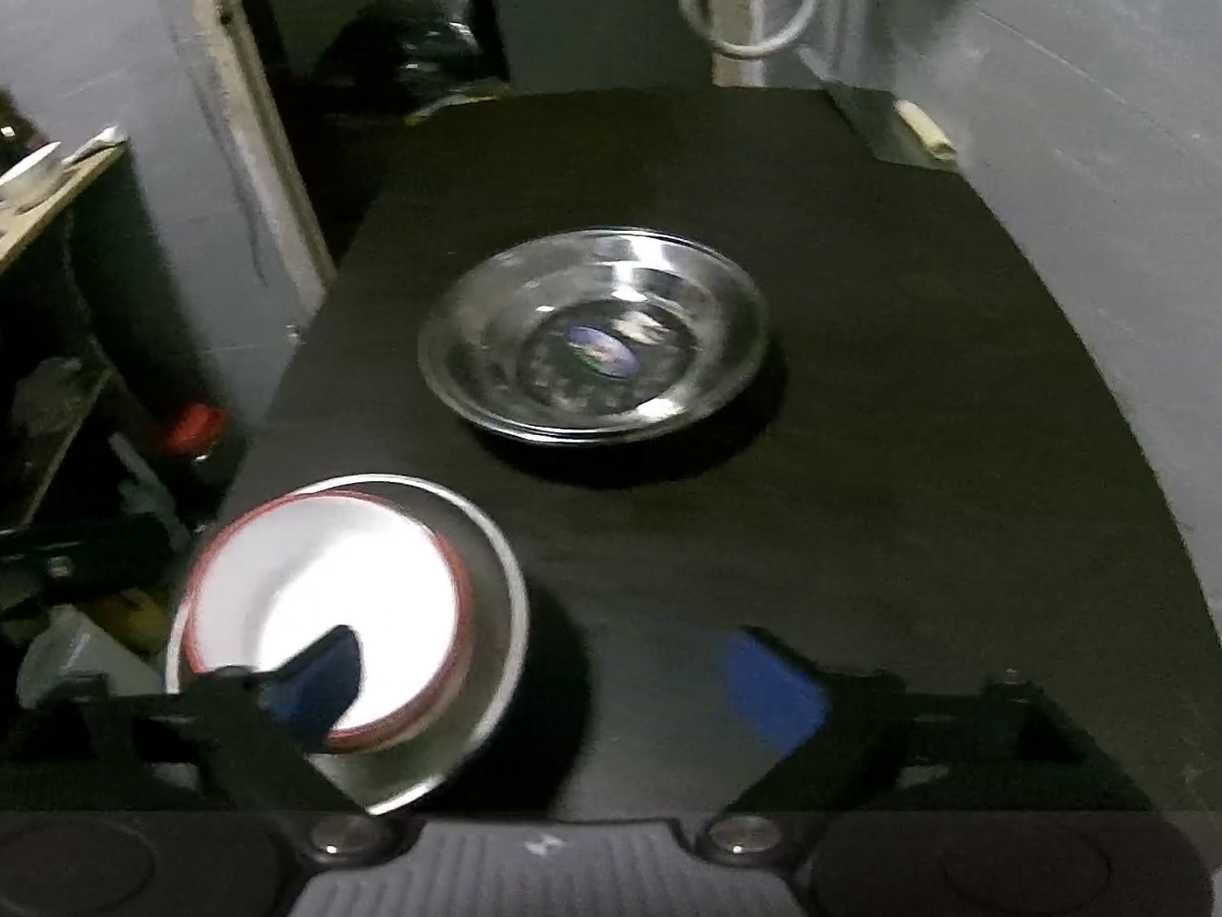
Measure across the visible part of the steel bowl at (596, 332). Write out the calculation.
True size ~ 16.5 cm
Edge pixels: (419, 344), (767, 327)
Apparent size = sqrt((767 - 419)**2 + (344 - 327)**2) = 348 px
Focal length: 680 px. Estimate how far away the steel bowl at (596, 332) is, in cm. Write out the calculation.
Depth = focal length * true size / apparent size = 680 * 16.5 / 348 = 32.2 cm
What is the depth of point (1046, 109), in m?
0.30
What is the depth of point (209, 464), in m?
1.22
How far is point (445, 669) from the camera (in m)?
0.18
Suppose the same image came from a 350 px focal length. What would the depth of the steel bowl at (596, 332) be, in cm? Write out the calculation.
Depth = focal length * true size / apparent size = 350 * 16.5 / 348 = 16.6 cm
